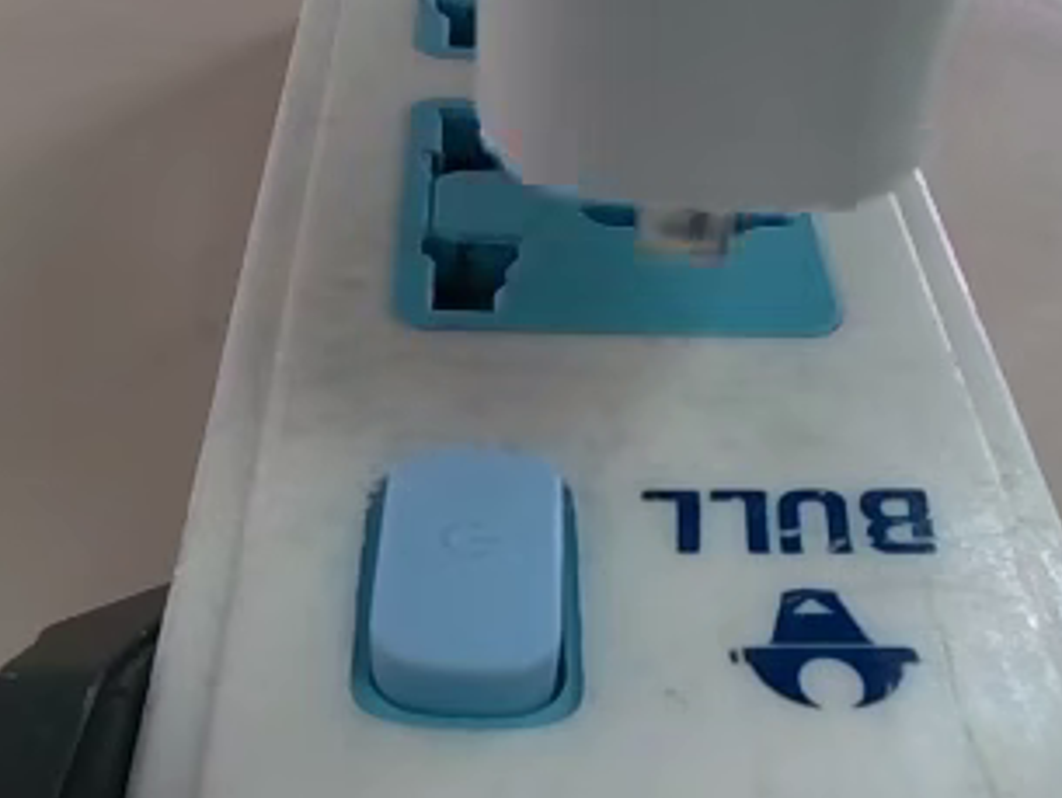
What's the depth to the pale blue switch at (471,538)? Around 79 millimetres
